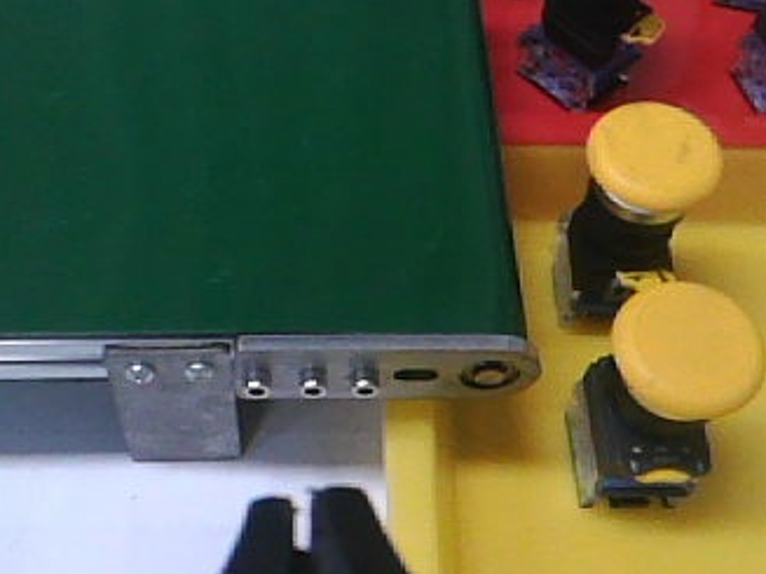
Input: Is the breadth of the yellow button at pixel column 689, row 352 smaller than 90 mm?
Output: yes
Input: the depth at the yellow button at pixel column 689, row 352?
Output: 0.287 m
